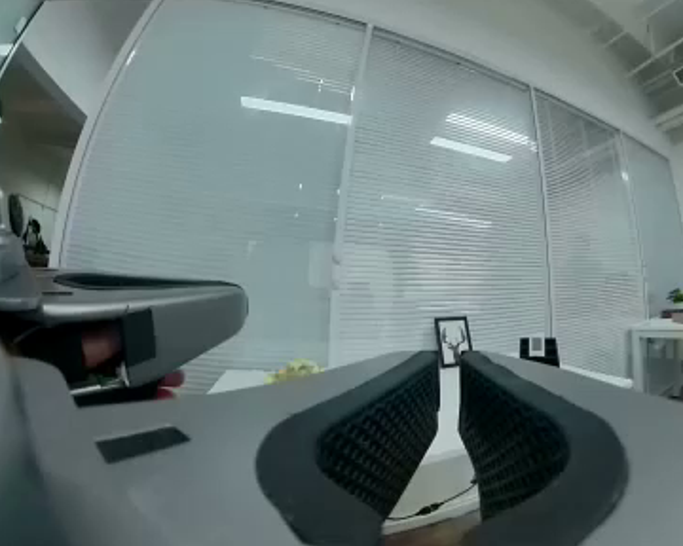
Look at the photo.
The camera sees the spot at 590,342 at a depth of 1.26 meters.
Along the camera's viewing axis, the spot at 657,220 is 1.38 meters out.
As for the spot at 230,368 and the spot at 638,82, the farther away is the spot at 638,82.
